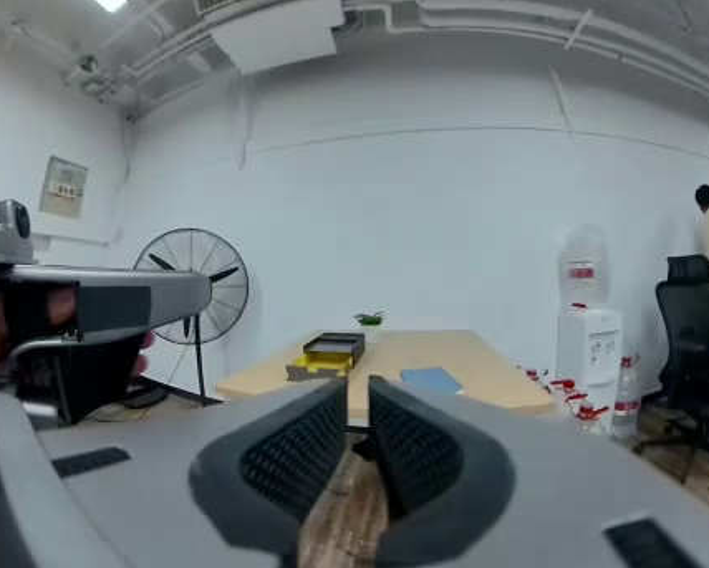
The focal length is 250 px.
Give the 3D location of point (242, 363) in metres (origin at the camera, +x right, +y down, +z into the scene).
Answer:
(-0.843, 0.612, 1.802)

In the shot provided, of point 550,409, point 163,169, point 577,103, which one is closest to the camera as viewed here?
point 550,409

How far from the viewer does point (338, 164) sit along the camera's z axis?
162.7 cm

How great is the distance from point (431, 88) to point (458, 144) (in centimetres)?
52.4

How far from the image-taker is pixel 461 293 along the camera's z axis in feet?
4.843

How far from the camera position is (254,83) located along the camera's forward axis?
178.6 centimetres

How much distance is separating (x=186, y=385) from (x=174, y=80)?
293.5 cm

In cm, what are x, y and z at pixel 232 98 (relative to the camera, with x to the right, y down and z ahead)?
(-114.5, -168.0, 182.1)

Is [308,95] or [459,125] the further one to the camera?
[308,95]

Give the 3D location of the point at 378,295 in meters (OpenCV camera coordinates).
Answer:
(0.151, 0.075, 1.583)

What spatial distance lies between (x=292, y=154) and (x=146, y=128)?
6.960 ft

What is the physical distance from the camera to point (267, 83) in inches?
69.37

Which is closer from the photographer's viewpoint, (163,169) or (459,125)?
(459,125)

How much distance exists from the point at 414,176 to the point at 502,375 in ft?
4.210

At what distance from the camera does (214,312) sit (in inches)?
62.92

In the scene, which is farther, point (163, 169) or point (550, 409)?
point (163, 169)

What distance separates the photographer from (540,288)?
1368mm

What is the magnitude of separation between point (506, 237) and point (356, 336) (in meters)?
1.114

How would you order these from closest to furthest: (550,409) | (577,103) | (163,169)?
(550,409), (577,103), (163,169)

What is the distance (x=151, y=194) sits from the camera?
6.577 feet

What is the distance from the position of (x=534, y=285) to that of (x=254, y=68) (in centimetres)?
264.9

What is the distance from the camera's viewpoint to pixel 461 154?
1.455 metres

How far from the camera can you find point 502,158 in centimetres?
139.6
